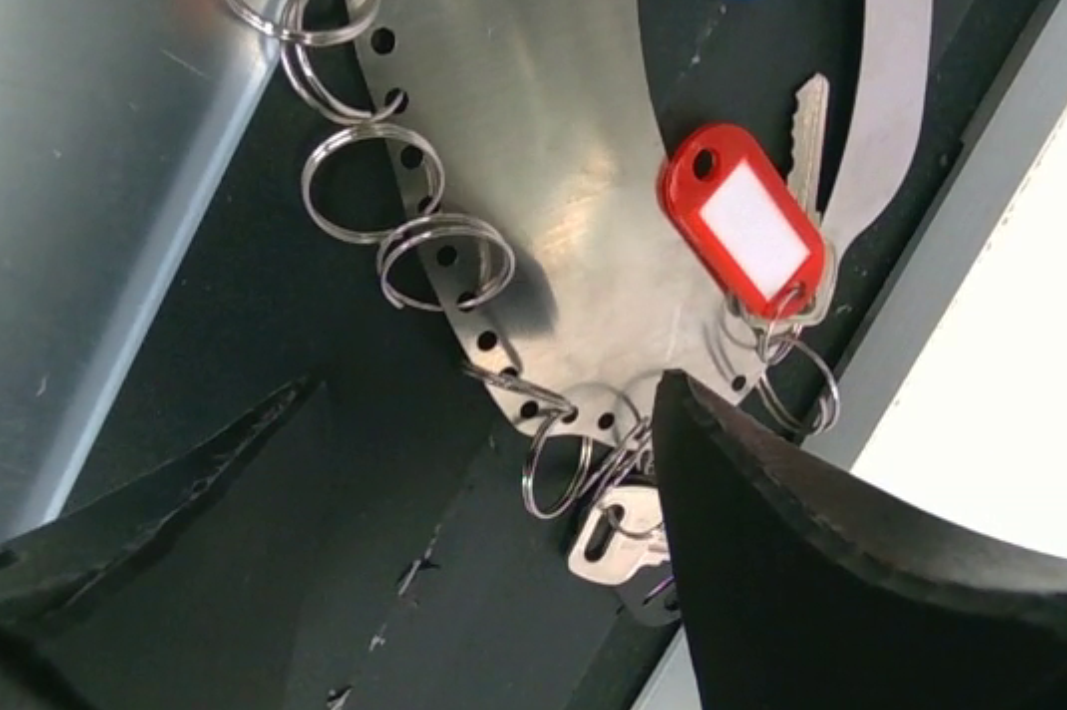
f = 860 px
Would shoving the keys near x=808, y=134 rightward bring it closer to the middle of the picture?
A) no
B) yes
A) no
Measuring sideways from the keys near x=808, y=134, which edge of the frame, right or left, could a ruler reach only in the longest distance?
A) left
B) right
A) left
